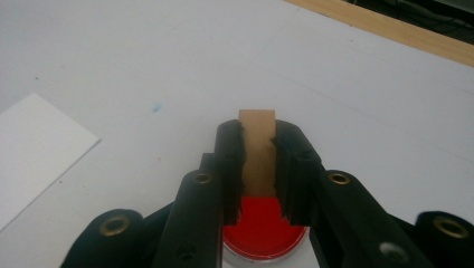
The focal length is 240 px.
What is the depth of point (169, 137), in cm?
23.6
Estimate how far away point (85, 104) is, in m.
0.253
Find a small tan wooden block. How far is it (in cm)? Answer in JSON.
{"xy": [257, 120], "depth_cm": 10.0}
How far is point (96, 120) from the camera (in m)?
0.243
